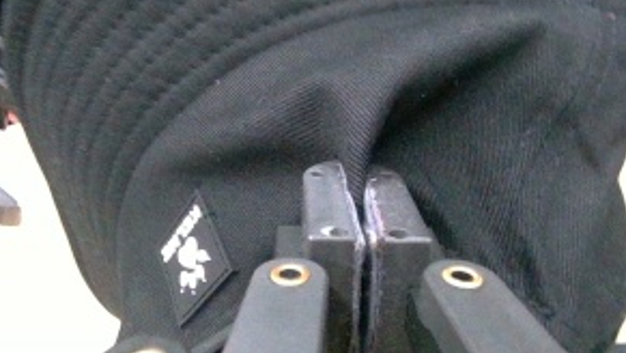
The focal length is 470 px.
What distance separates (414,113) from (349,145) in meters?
0.019

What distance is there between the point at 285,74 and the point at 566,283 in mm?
78

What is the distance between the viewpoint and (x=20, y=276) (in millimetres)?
349

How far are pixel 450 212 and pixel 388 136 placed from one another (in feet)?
0.073

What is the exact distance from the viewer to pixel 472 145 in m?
0.108

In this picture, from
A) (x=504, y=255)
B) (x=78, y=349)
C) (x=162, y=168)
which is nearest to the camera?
(x=504, y=255)

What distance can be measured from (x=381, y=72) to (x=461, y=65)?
18 millimetres

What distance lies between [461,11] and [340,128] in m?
0.040

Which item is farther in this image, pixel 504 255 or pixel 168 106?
pixel 168 106

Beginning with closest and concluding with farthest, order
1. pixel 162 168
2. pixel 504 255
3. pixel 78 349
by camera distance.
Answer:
pixel 504 255
pixel 162 168
pixel 78 349

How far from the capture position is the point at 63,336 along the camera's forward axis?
11.76 inches

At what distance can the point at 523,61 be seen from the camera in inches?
4.17

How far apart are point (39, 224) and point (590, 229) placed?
42.1 cm

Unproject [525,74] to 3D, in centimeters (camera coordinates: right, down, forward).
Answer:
(4.8, -2.3, 10.6)

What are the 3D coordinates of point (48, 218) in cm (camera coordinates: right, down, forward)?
(-23.4, 3.7, 40.7)

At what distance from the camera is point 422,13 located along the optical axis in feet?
0.359

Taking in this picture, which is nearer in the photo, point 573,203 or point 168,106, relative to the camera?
point 573,203

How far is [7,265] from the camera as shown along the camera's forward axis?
36.0 cm

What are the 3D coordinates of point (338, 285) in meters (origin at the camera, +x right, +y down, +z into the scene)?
(0.004, 0.018, 0.079)

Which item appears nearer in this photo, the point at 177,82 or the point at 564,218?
the point at 564,218

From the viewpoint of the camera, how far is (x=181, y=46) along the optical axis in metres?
0.127

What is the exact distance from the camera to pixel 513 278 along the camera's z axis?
101mm

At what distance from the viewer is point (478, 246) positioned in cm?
10.4
